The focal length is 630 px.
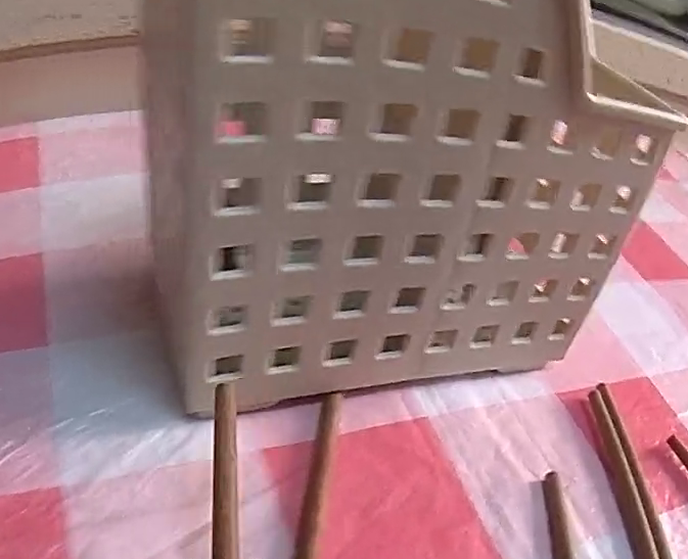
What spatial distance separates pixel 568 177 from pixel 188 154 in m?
0.103

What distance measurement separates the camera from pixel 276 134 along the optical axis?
13.1 cm

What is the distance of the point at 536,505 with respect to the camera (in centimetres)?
18.1

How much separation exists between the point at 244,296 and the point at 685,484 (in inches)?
6.79

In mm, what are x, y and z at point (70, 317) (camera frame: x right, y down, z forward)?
(-96, 11, 208)

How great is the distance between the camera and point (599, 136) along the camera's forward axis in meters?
0.163

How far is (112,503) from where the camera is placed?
0.502 feet

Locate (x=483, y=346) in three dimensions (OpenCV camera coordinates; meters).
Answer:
(0.046, 0.021, 0.206)

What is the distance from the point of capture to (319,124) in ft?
0.452

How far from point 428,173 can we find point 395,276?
0.032m

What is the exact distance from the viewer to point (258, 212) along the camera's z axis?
14.2 centimetres

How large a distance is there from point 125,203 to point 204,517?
6.50 inches

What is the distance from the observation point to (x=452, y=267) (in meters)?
0.176

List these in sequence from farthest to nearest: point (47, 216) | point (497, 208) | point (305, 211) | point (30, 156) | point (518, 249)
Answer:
1. point (30, 156)
2. point (47, 216)
3. point (518, 249)
4. point (497, 208)
5. point (305, 211)

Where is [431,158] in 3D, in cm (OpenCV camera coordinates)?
(2.1, -2.9, 15.0)

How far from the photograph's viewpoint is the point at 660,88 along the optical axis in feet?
1.607

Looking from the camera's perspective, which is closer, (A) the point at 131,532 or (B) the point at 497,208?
(A) the point at 131,532

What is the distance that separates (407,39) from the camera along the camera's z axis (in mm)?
133

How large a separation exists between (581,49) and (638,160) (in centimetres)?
5.1

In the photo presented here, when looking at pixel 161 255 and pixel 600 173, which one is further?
pixel 161 255

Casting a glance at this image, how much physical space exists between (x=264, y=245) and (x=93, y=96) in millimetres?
245

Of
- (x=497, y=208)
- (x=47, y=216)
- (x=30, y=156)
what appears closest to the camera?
(x=497, y=208)
